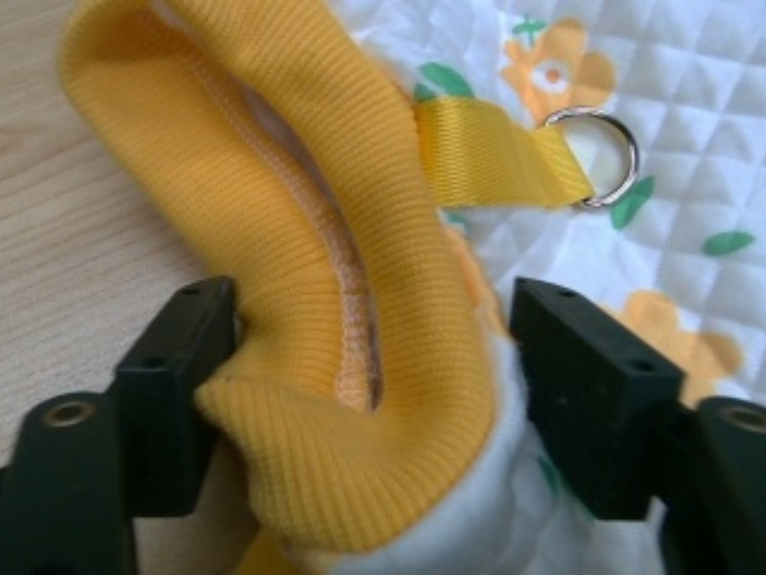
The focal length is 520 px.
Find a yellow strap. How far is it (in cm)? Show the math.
Position in the image: (494, 164)
Opposite edges: (503, 203), (505, 112)
Apparent size = √((505 - 503)² + (203 - 112)²) = 91 px
True size ≈ 1.6 cm
Distance from the camera = focal length · true size / apparent size = 520 · 1.6 / 91 = 9.1 cm
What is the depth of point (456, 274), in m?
0.074
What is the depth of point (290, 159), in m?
0.093
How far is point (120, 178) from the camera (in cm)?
12.4
